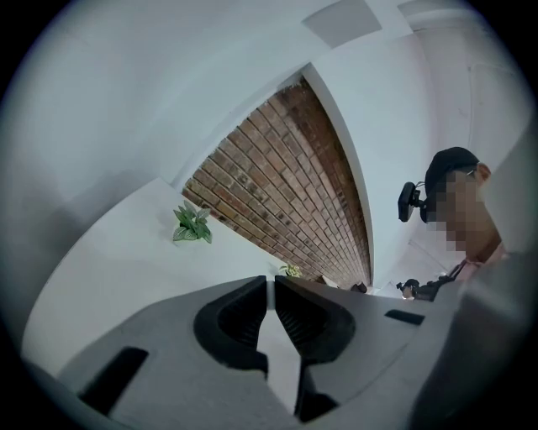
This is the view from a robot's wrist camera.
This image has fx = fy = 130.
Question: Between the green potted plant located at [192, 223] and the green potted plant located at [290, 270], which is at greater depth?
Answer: green potted plant located at [290, 270]

